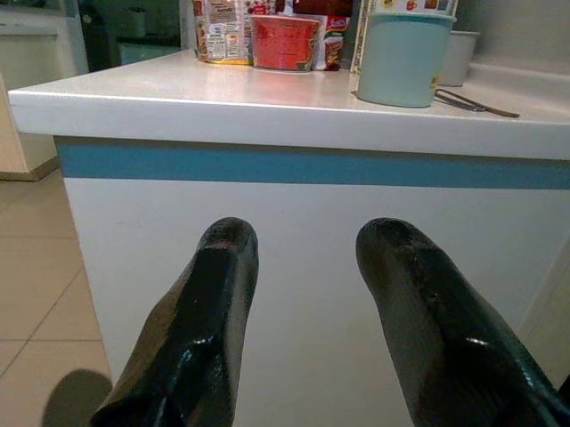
Operator: Point (309, 132) — depth?
[A] 3466 mm
[B] 328 mm
[C] 720 mm
[D] 1580 mm
Robot: B
Operator: Need depth of point (360, 235) from the camera.
[A] 56 mm
[B] 105 mm
[C] 199 mm
Robot: B
Operator: Estimate the distance between the camera and point (440, 293).
[A] 42 mm
[B] 66 mm
Robot: B
Operator: Which one is less deep in the scene, point (565, 308) or point (30, 410)?
[A] point (30, 410)
[B] point (565, 308)
Robot: B
